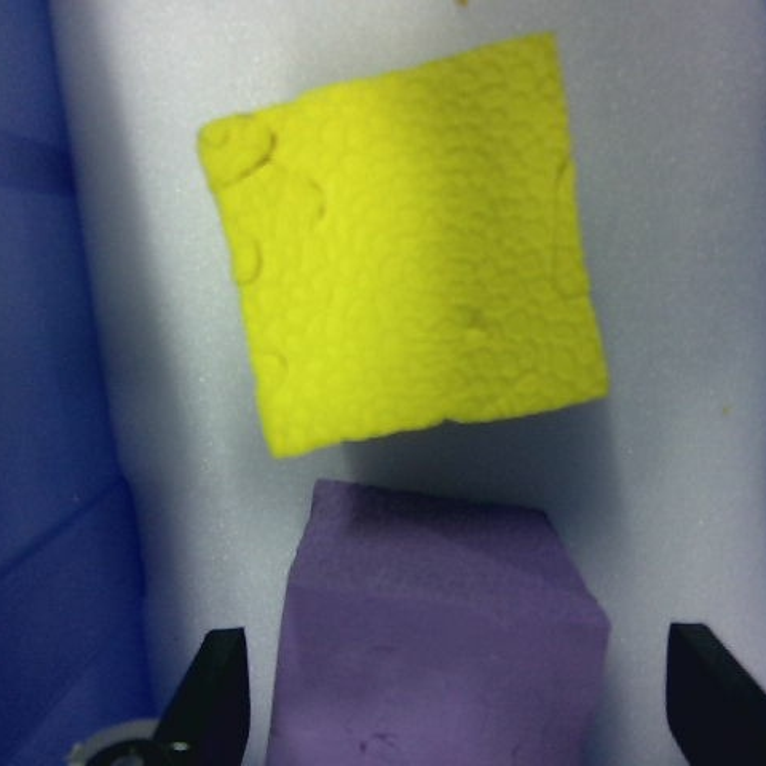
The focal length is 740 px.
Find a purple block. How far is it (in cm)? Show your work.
Position in the image: (438, 629)
Edges: (283, 621), (605, 657)
Size in pixels = √((605 − 283)² + (657 − 621)²) = 324 px
Physical size ≈ 6.0 cm
Distance = focal length × physical size ÷ size in pixels = 740 × 6.0 ÷ 324 = 13.7 cm
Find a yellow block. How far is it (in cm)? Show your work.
Position in the image: (415, 311)
Edges: (238, 288), (577, 215)
Size in pixels = √((577 − 238)² + (288 − 215)²) = 347 px
Physical size ≈ 5.6 cm
Distance = focal length × physical size ÷ size in pixels = 740 × 5.6 ÷ 347 = 11.9 cm
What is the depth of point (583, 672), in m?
0.137
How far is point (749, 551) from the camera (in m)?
0.190
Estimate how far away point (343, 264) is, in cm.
12.0
